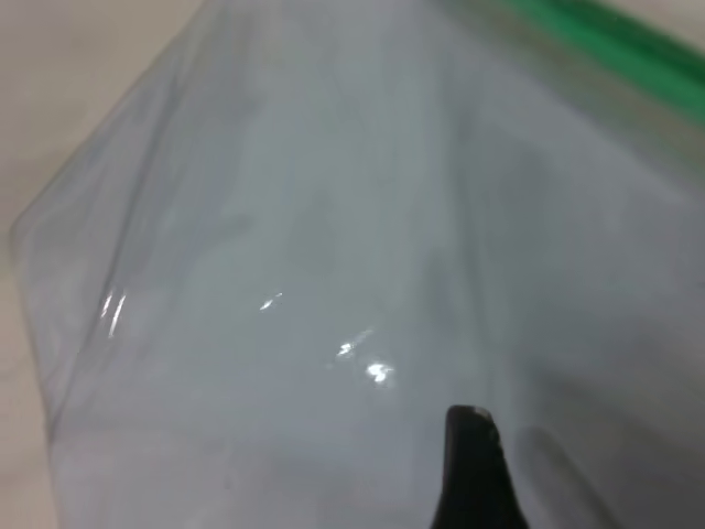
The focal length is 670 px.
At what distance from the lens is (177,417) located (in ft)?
0.76

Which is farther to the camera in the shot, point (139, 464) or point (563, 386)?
point (139, 464)

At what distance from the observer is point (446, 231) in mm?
194

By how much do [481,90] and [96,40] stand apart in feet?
0.83

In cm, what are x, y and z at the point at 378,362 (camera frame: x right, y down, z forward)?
(0.9, 2.6, 19.2)

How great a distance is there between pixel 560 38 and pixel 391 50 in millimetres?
61

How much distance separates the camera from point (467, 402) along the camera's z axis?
17.2cm

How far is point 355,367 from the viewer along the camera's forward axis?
0.20 metres

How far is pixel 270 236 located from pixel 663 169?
0.13 meters

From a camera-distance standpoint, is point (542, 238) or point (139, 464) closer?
point (542, 238)

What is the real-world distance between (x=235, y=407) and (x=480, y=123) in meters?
0.12

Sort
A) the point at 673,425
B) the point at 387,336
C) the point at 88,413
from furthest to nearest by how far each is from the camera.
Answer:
the point at 88,413 → the point at 387,336 → the point at 673,425

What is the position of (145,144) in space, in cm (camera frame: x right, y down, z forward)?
(-9.1, -5.7, 30.4)

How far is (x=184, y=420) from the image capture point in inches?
9.03

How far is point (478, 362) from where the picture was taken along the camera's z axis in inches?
6.86

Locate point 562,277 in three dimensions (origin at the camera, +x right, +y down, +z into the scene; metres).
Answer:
(0.054, 0.002, 0.169)

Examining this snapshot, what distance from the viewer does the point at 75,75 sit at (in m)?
0.37

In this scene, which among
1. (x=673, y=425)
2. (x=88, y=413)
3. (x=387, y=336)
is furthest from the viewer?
(x=88, y=413)

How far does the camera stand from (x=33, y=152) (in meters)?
0.37

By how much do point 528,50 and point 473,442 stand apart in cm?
13.4

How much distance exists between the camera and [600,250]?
16.5 cm

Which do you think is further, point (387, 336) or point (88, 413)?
point (88, 413)
